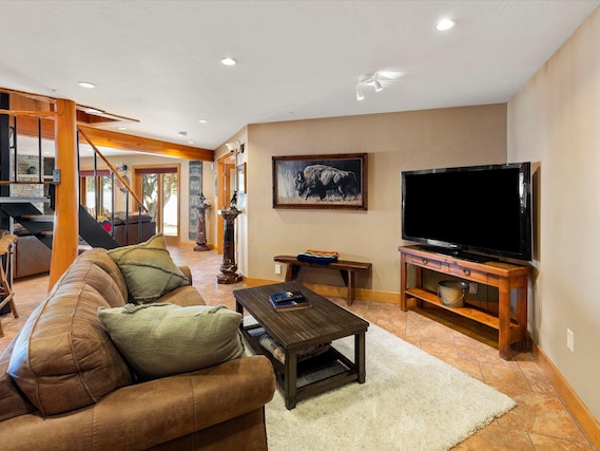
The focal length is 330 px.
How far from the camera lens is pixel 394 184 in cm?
381

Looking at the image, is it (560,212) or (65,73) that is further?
(65,73)

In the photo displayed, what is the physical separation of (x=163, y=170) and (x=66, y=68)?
5804 millimetres

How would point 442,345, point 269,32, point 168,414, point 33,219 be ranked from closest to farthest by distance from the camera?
point 168,414 < point 269,32 < point 442,345 < point 33,219

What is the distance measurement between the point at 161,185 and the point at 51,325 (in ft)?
26.9

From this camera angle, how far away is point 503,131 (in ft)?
10.9

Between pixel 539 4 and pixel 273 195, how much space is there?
3.22 m

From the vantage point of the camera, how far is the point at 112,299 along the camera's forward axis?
6.20 ft

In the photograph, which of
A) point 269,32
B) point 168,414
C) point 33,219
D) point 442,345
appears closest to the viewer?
point 168,414

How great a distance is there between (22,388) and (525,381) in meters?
2.70

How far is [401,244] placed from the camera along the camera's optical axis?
3828 mm

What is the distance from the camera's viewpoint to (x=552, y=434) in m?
1.70

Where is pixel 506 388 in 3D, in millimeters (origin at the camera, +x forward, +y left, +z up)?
(2115, -1370, -1075)

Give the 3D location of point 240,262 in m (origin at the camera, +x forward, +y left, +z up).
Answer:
(5.04, 0.89, -0.56)

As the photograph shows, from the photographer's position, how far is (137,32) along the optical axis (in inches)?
83.1

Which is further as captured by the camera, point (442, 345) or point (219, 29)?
point (442, 345)

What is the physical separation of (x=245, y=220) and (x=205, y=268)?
1.63m

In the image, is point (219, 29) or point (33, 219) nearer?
point (219, 29)

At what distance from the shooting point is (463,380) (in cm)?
219

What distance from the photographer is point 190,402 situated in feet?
3.53

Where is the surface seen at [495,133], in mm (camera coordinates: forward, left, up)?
(3353, -2047, 962)

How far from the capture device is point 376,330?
3.06 meters

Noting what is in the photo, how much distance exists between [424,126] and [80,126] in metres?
4.68
